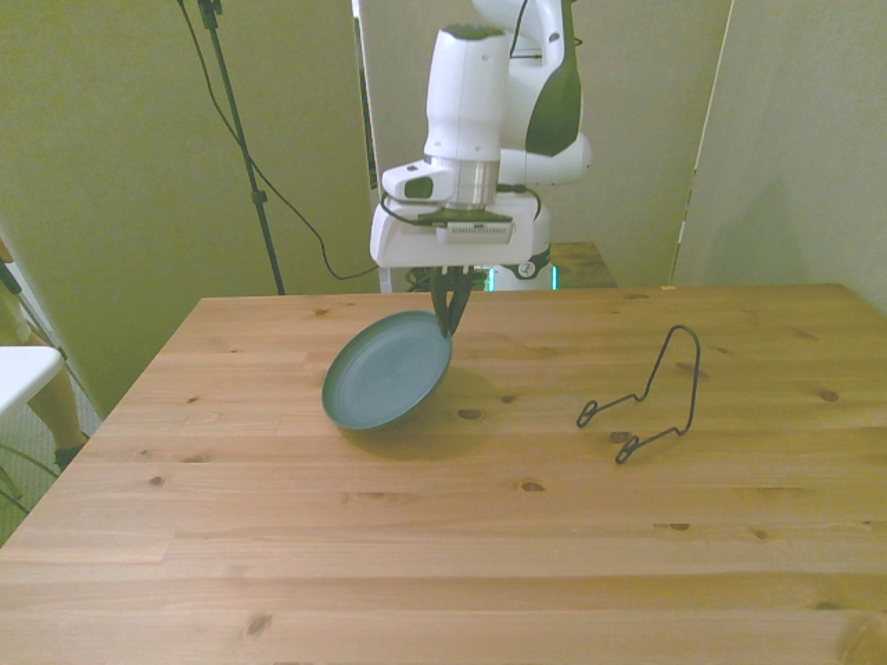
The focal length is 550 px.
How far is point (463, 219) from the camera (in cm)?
61.8
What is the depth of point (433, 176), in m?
0.583
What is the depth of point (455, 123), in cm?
56.5
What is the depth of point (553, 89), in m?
0.616
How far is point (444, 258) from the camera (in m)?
0.645
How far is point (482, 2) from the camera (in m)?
0.738
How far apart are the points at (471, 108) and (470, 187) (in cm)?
7.9
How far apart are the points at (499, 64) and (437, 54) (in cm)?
6.5
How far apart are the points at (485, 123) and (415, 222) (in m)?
0.130
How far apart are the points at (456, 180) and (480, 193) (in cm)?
3.1
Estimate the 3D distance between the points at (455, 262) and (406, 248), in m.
0.064
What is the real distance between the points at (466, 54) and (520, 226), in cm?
20.2
